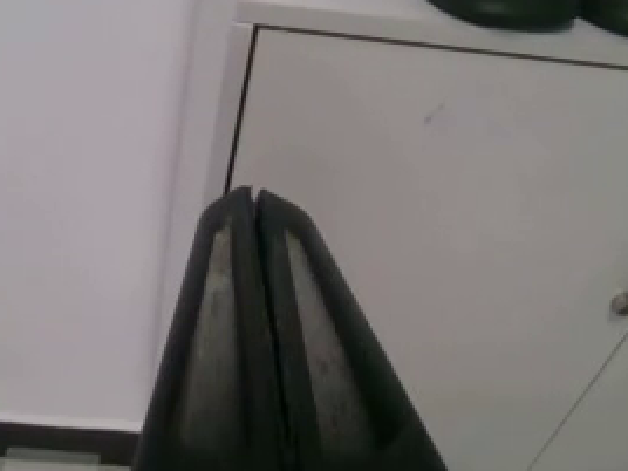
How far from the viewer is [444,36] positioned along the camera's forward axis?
28.6cm

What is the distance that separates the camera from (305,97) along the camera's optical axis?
291 mm

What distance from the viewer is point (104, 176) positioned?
0.59m

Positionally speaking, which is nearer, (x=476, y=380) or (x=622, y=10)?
(x=622, y=10)

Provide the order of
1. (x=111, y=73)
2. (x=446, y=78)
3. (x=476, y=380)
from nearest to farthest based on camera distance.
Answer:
(x=446, y=78) < (x=476, y=380) < (x=111, y=73)

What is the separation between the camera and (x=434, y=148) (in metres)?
0.32

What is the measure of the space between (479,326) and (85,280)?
39.0 centimetres

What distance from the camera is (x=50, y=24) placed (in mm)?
514

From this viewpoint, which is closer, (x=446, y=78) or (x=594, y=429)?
(x=446, y=78)

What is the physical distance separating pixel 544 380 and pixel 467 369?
0.05 m

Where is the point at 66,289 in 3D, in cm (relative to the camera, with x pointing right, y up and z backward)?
(-22.8, -4.9, -66.5)

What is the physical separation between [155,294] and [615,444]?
386mm

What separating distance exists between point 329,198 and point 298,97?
0.170ft

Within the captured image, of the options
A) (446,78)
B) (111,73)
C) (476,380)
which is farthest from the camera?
(111,73)

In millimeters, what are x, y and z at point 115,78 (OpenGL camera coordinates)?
(-148, 116, -545)

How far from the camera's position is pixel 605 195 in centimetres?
35.1

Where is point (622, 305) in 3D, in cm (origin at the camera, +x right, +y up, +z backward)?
(14.6, -3.4, -39.4)

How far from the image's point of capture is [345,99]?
0.29 m

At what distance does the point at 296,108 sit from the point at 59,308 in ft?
1.52

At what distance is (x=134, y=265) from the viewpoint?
0.66m

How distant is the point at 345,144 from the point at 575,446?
0.28 m

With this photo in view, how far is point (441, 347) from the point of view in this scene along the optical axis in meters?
0.40

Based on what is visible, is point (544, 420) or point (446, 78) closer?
point (446, 78)
